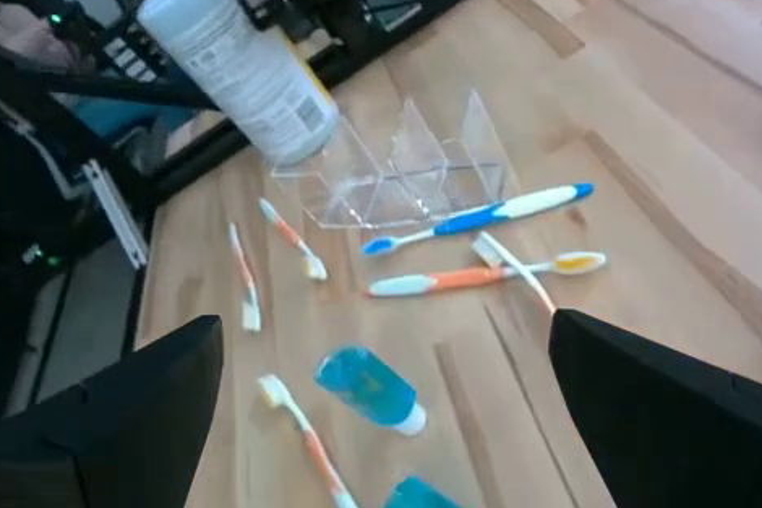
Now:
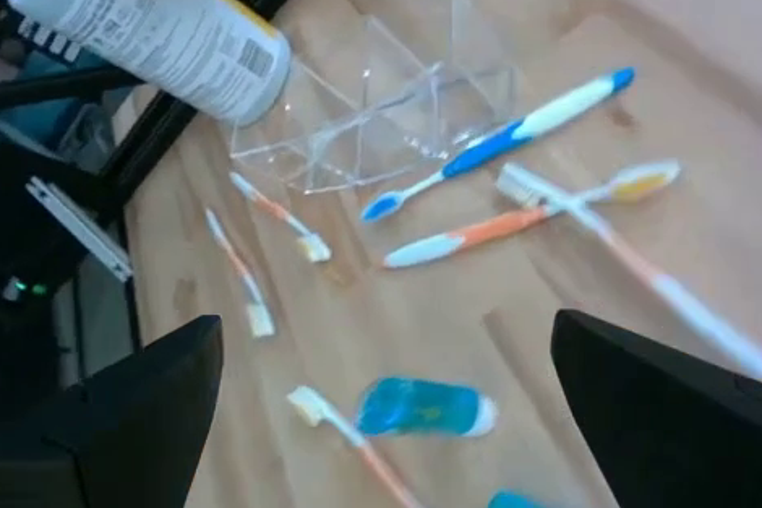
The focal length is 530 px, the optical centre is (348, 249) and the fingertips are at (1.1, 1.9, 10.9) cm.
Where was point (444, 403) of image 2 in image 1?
[387, 383]
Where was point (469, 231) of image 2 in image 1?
[441, 277]
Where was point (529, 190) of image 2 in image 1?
[496, 254]
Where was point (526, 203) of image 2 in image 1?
[491, 263]
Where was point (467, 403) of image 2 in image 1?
[406, 395]
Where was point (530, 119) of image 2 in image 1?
[510, 204]
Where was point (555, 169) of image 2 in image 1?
[519, 244]
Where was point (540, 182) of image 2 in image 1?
[506, 251]
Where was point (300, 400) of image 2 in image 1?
[267, 384]
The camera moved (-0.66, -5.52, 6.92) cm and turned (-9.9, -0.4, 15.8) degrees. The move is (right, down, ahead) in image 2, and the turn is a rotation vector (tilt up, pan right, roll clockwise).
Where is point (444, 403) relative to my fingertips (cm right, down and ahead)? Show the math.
Match in image 1: (387, 383)
Lens distortion: small
With the camera's turn undone = (387, 383) rotated by (9.9, 0.4, -15.8) degrees = (411, 274)
Disparity in y = 274 - 403 = -129 px
Pixels from centre = 274 - 249 = 25 px
Depth = (focal length * move down - pixels from centre * move ahead) / disparity = (530 * (-5.52) - 25 * 6.92) / (-129) = (-2925.6 - 173) / (-129) = -3098.6 / (-129) = 24.0 cm
Right of the camera = (x - centre x) * depth / focal length = (444 - 348) * 24.0 / 530 = 4.3 cm
Down from the camera = (y - centre y) * depth / focal length = (403 - 249) * 24.0 / 530 = 7.0 cm
Offset = (right, down, depth) - fingertips = (4.3, 7.0, 24.0) - (1.1, 1.9, 10.9) = (3.2, 5.1, 13.1) cm
Would closing now pinch that exact spot? no
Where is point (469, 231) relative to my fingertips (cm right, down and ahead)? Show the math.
Match in image 1: (441, 277)
Lens distortion: small
With the camera's turn undone = (441, 277) rotated by (9.9, 0.4, -15.8) degrees = (437, 159)
Disparity in y = 159 - 231 = -72 px
Pixels from centre = 159 - 249 = -90 px
Depth = (focal length * move down - pixels from centre * move ahead) / disparity = (530 * (-5.52) - (-90) * 6.92) / (-72) = (-2925.6 - (-622.8)) / (-72) = -2302.8 / (-72) = 32.0 cm
Right of the camera = (x - centre x) * depth / focal length = (469 - 348) * 32.0 / 530 = 7.3 cm
Down from the camera = (y - centre y) * depth / focal length = (231 - 249) * 32.0 / 530 = -1.1 cm
Offset = (right, down, depth) - fingertips = (7.3, -1.1, 32.0) - (1.1, 1.9, 10.9) = (6.2, -3.0, 21.1) cm
Would closing now pinch that exact spot? no
